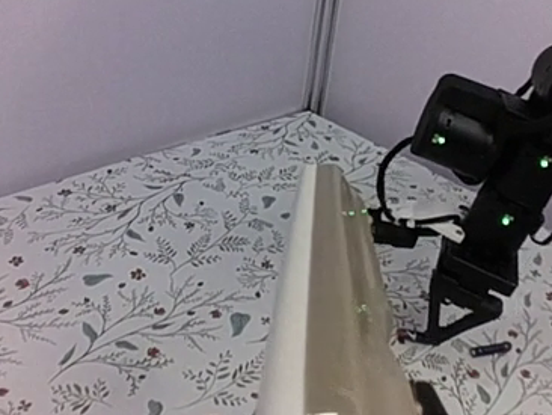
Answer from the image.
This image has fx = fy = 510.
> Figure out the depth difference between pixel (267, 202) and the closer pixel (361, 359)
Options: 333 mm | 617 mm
617 mm
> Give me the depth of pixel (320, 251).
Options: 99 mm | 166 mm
99 mm
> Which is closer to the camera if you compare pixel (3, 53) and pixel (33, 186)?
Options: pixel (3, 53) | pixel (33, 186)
pixel (3, 53)
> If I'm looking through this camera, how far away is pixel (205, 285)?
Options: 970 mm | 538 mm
538 mm
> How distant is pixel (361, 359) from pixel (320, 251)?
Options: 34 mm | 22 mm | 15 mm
34 mm
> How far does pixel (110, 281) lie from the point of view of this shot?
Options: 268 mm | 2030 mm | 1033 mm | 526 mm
526 mm
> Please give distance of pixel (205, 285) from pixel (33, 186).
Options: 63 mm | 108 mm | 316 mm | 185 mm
316 mm
